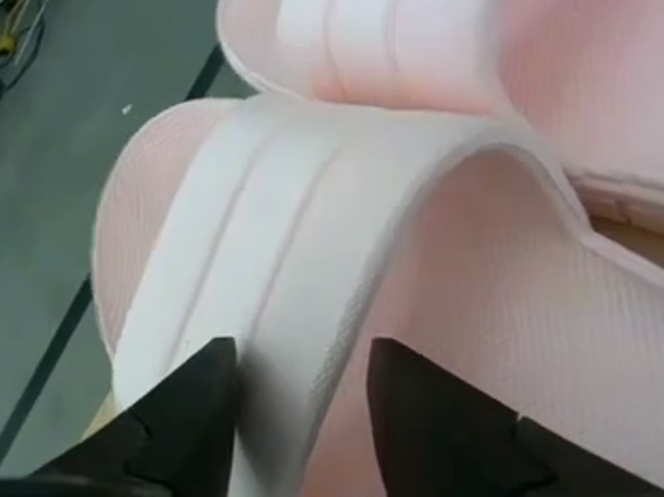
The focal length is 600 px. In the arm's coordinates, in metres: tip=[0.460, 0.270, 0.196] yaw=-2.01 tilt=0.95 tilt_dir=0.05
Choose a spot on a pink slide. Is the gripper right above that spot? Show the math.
Pink slide: at (316, 227)
Where the gripper would land: (306, 369)
Offset right in the image ≈ 0.012 m
Offset up in the image ≈ 0.018 m
Image right, in the arm's axes = (cos(yaw), sin(yaw)) = (cos(-2.01), sin(-2.01)) = (-0.425, -0.905)
Image up, in the arm's axes = (-sin(yaw), cos(yaw)) = (0.905, -0.425)
Move = offset right × image right + offset up × image up = 0.012 × (-0.425, -0.905) + 0.018 × (0.905, -0.425) = (0.011, -0.019) m
Target = tip + move = (0.460, 0.270) + (0.011, -0.019) = (0.471, 0.251) m
Distance to move = √(0.011² + (-0.019)²) = 0.022 m
Lined up (within 0.02 m)? 0.022 ≥ 0.02, so no
